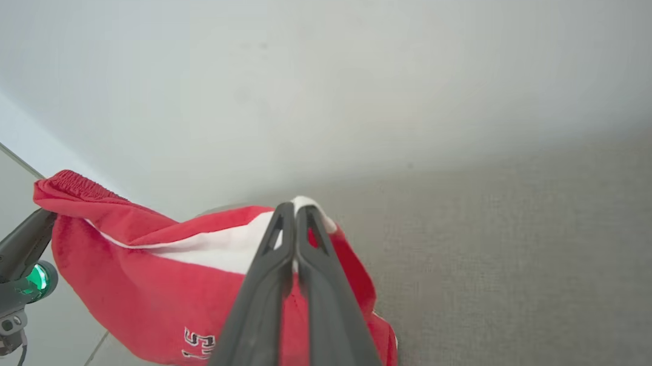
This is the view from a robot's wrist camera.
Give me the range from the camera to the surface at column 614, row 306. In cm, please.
23.2 cm.
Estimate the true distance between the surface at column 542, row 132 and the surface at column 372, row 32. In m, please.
0.327 m.
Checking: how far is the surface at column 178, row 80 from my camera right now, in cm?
64.1 cm.
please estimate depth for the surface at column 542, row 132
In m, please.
0.518 m.
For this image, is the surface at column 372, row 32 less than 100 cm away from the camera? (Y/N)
Y.
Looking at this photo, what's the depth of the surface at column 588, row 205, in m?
0.307 m.
